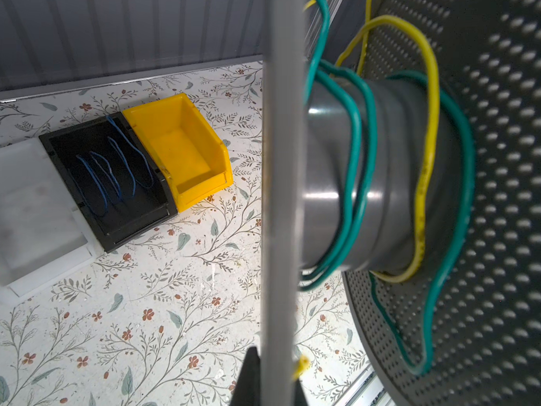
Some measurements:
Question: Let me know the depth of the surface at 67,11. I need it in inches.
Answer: 17.8

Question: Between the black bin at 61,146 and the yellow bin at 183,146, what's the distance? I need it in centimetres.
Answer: 20.0

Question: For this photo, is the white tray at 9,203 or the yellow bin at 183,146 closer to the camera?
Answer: white tray

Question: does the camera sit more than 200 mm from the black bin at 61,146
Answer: Yep.

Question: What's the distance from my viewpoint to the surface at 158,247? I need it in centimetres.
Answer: 44.3

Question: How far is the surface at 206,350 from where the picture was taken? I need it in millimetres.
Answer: 400

